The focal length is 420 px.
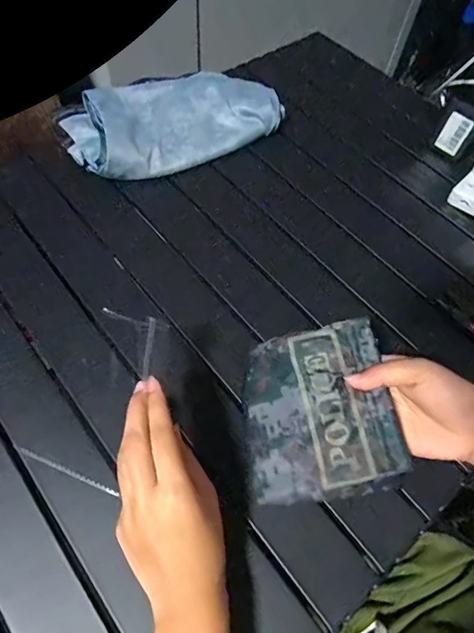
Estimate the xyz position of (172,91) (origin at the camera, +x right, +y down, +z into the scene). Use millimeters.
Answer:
(-83, -288, 535)

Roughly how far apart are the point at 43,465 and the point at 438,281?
440 mm

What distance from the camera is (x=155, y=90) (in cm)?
53.2

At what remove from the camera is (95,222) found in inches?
18.87

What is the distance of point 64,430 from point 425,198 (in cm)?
48.8

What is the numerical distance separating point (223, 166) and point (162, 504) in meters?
0.418

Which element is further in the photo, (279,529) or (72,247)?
(72,247)

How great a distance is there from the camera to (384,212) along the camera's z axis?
20.26 inches

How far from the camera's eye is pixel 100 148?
481 millimetres

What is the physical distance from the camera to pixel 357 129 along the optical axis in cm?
57.9

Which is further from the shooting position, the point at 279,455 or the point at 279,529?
the point at 279,529

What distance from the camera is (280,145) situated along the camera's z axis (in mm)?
569

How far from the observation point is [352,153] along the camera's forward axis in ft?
1.849

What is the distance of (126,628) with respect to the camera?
299mm

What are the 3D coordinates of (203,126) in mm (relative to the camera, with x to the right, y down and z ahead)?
(-42, -240, 528)

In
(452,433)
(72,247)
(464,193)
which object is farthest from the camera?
(464,193)

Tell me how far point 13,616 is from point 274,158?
0.538m

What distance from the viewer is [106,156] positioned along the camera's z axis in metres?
0.472

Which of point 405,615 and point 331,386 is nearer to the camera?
point 331,386

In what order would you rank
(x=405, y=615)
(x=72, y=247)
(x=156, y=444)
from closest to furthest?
(x=156, y=444) < (x=405, y=615) < (x=72, y=247)

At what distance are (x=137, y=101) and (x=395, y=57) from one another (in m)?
0.916

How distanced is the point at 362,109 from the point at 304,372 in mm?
440

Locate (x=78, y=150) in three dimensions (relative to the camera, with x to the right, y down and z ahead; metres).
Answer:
(-0.191, -0.200, 0.504)
